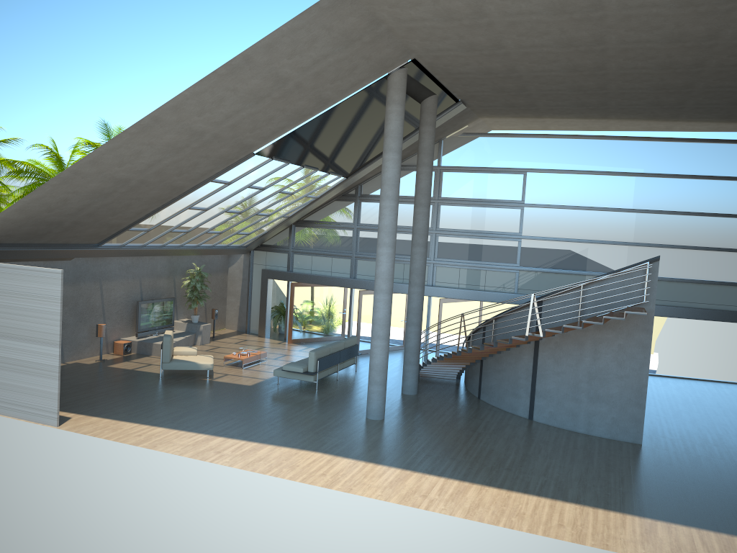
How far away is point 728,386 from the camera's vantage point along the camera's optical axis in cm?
1819

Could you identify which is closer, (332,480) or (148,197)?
(332,480)

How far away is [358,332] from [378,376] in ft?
21.4

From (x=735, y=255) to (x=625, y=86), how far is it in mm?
6489

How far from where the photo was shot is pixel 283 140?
13437 millimetres

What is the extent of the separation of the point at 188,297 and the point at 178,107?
9898 mm

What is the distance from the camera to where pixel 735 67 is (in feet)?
37.9

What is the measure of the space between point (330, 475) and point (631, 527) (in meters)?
4.30

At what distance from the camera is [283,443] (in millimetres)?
11041

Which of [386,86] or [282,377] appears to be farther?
[282,377]

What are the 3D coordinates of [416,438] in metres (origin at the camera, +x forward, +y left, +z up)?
(11.81, -0.89, -2.99)

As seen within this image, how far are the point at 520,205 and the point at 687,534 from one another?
10.8 meters

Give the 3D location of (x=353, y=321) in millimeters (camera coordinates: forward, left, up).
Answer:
(26458, 612, -1865)

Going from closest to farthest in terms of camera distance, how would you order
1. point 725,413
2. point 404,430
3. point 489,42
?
point 489,42 → point 404,430 → point 725,413

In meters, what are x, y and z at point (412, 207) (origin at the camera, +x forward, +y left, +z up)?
(18.92, -1.29, 2.06)

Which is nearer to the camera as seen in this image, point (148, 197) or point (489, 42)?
point (489, 42)

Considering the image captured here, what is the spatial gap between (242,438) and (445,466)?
3550 millimetres

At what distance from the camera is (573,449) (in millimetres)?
11712

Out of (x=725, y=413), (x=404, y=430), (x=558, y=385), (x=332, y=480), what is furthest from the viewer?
(x=725, y=413)

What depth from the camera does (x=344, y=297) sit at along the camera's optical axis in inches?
855

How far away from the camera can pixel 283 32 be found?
9392 mm

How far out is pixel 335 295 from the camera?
21.5 metres

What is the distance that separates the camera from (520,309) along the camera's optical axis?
1373 centimetres
